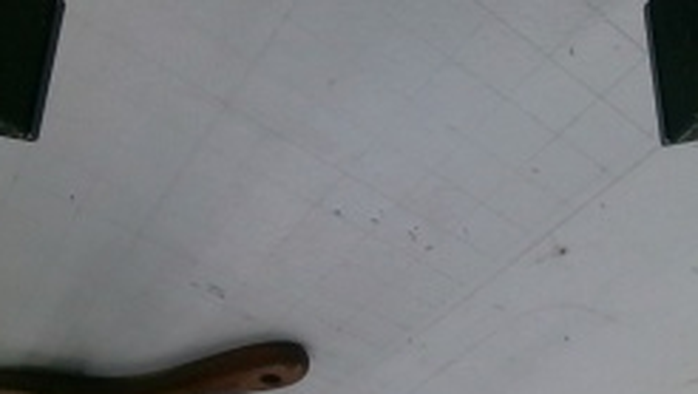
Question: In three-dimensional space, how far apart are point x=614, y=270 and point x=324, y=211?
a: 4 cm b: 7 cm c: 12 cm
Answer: c

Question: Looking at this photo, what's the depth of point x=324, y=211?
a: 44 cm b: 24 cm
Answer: b

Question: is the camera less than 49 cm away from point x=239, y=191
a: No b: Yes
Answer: b

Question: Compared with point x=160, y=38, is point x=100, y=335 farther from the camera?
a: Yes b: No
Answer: a

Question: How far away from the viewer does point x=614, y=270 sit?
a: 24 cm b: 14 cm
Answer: a

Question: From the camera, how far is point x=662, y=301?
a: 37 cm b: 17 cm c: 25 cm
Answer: c

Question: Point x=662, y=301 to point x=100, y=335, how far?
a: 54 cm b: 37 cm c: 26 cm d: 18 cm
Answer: c

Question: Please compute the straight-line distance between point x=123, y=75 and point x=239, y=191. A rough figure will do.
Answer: 6 cm

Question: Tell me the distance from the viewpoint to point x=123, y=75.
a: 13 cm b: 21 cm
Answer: b

